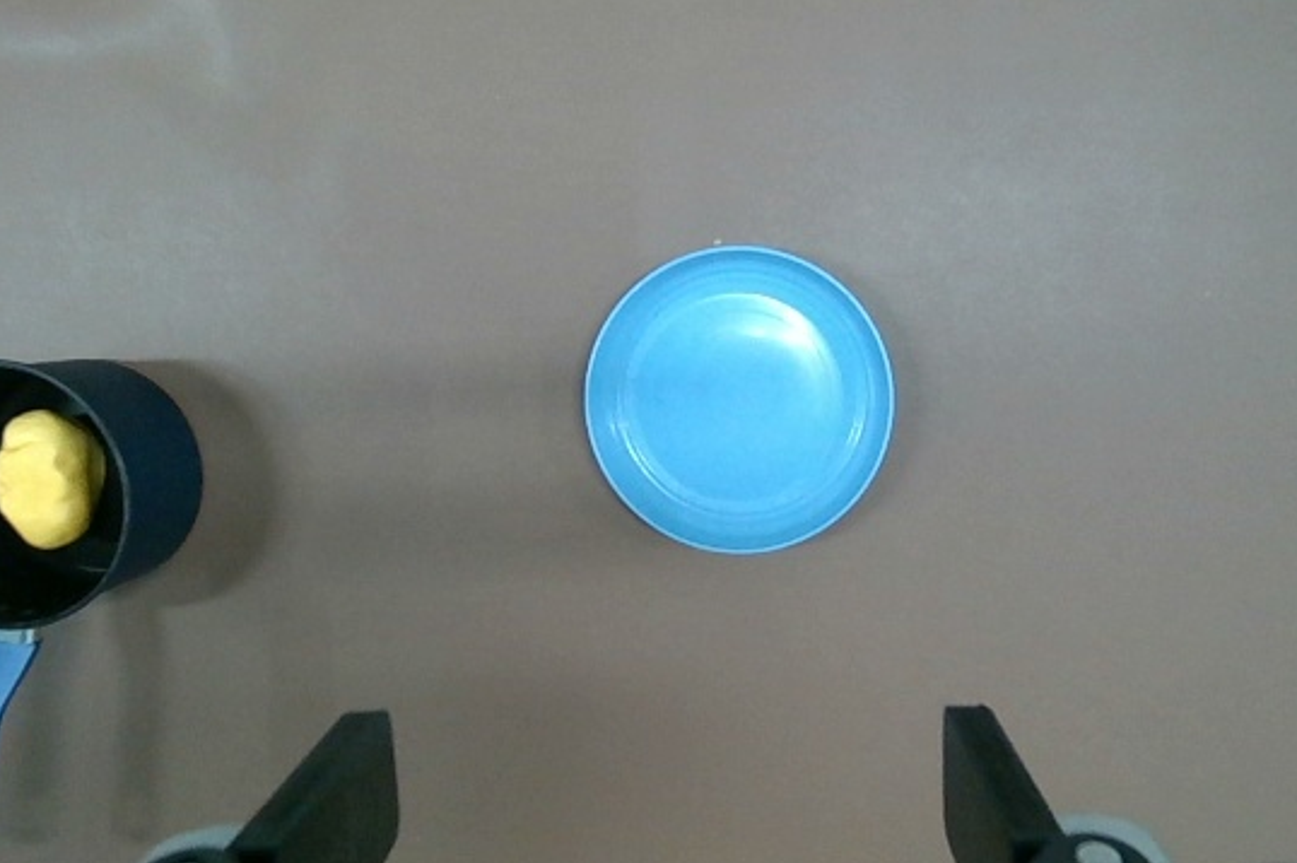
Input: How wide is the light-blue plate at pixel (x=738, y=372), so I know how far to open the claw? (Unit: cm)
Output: 19.7 cm
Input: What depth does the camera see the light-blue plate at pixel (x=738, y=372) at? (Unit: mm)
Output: 609 mm
